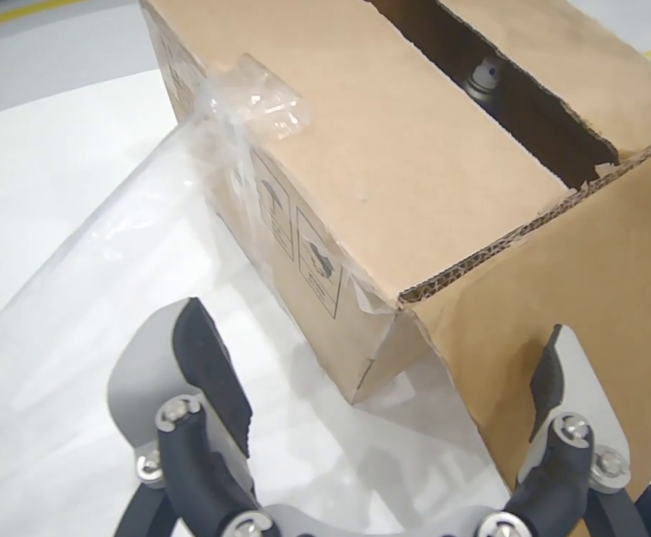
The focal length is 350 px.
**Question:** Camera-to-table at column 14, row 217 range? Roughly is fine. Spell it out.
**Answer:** thirty-two centimetres

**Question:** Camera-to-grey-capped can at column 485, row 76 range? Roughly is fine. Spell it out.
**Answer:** twenty-eight centimetres

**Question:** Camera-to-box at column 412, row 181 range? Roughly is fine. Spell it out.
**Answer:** fifteen centimetres

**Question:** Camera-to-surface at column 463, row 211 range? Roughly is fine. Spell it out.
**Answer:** fourteen centimetres

